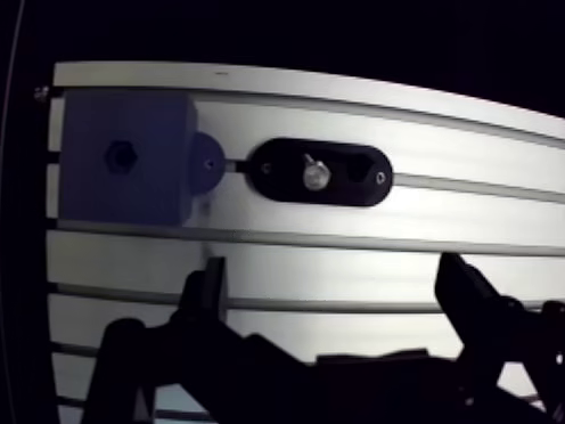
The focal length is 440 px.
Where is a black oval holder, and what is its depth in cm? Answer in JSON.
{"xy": [321, 171], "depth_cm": 26.3}
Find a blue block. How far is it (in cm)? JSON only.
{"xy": [123, 156], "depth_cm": 23.8}
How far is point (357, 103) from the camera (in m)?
0.315
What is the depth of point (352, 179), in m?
0.307
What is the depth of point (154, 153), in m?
0.239
